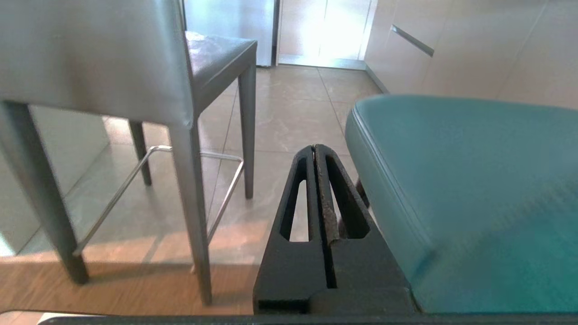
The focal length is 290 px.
Please verify whether the lens is less than 20 cm from point (438,105). Write 1 for yes and 0 for no. -> 0
Along the optical axis, what's the offset from point (429,160) to point (124,78) (cm)? Leave out the unit. -> 9.5
Camera distance of point (272,192) (cm)? Leave out the unit. -> 113.5
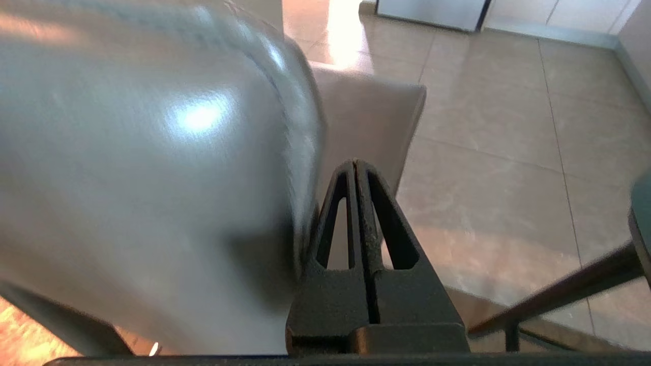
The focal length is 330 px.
Please verify whether the lens is less than 50 cm from point (508,243). Write 1 for yes and 0 for no. -> 0
Along the optical axis, what's the offset from point (563,333) to point (613,62) (cm)? Leave out the unit. -> 102.0
Camera distance of point (581,81) (cm)? Leave out the unit. -> 167.8
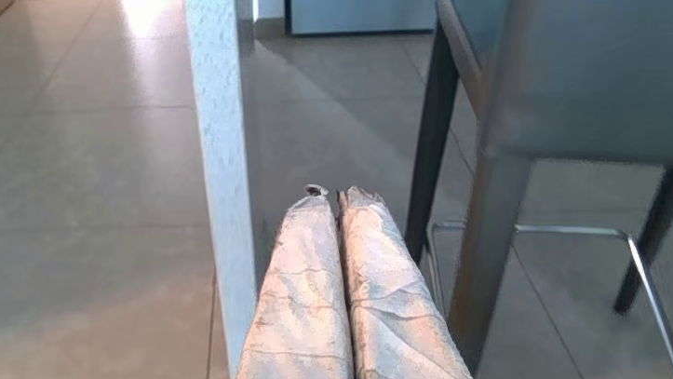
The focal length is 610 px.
Please verify whether the lens is less than 100 cm from point (579,88). Write 1 for yes and 0 for no. -> 1
Along the optical axis, what's the offset from point (517,305) to point (9,61) (cm)? Leave out the unit. -> 93.4
Camera distance of point (38,223) (cm)? Leave out the unit. -> 128.9
